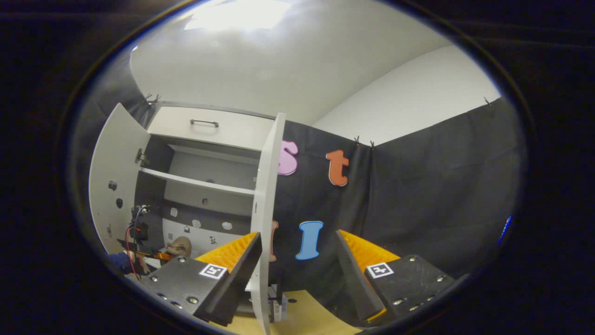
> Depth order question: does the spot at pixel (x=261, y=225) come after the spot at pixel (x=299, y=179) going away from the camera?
No.
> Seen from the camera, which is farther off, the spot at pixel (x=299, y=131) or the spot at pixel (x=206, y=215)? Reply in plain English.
Given the spot at pixel (x=299, y=131) and the spot at pixel (x=206, y=215), the farther one from the lens is the spot at pixel (x=299, y=131).
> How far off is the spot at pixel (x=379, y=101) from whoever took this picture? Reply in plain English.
The photo places the spot at pixel (x=379, y=101) at a depth of 146.3 cm.
